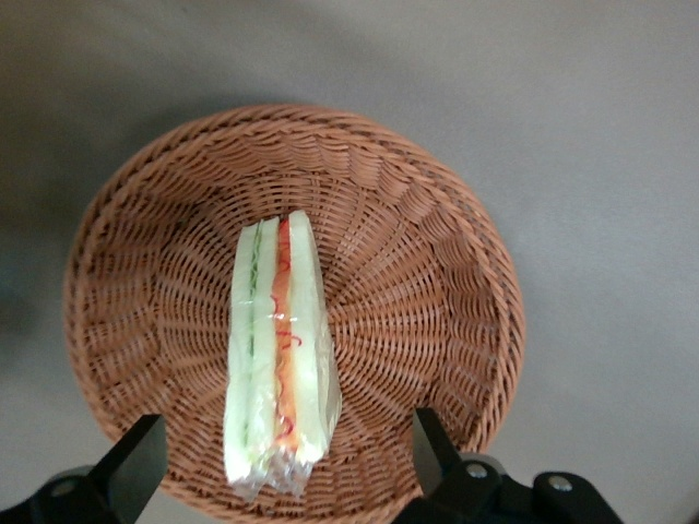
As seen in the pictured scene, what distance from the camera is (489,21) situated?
0.266 m

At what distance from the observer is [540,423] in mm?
333

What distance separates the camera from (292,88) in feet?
0.920

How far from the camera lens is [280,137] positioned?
0.801 ft

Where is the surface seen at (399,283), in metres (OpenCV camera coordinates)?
(0.032, 0.011, 0.294)

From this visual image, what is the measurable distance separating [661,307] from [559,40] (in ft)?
0.657

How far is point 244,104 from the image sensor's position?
0.284 metres

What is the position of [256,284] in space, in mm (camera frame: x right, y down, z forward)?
(-56, 10, 248)

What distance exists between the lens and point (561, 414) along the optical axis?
331 mm

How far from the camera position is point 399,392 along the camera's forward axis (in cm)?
31.8

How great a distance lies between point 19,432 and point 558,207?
0.466 m

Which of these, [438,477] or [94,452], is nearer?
[438,477]

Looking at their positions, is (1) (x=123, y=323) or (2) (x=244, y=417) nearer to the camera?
(2) (x=244, y=417)

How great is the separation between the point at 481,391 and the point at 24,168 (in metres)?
0.355

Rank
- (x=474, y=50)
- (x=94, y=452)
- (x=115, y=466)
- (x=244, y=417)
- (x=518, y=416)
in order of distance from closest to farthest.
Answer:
(x=115, y=466) < (x=244, y=417) < (x=474, y=50) < (x=518, y=416) < (x=94, y=452)

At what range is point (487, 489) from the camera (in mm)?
98

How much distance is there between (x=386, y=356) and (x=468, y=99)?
0.185 m

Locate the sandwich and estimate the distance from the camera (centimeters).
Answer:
(279,349), 22.5 centimeters

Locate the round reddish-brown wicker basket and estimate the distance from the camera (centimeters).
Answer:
(414, 274), 29.5 centimeters
